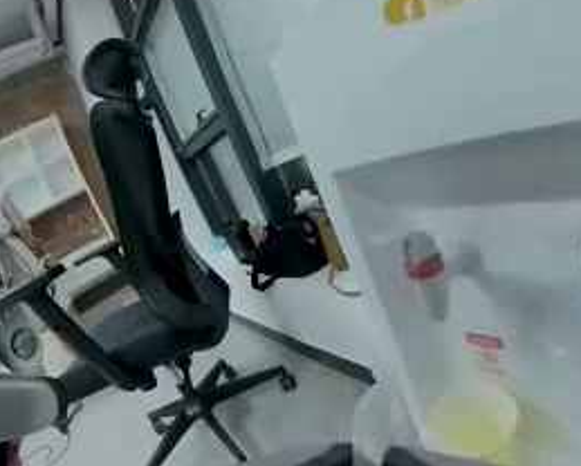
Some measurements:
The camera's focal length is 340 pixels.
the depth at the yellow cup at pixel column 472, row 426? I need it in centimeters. 23.1 centimeters
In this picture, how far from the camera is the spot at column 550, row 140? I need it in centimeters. 14.0 centimeters
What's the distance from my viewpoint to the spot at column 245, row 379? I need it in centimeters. 122.3 centimeters
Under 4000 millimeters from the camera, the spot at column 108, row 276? yes
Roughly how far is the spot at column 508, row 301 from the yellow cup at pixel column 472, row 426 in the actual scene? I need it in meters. 0.122 meters
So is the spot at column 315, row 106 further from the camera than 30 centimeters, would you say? no
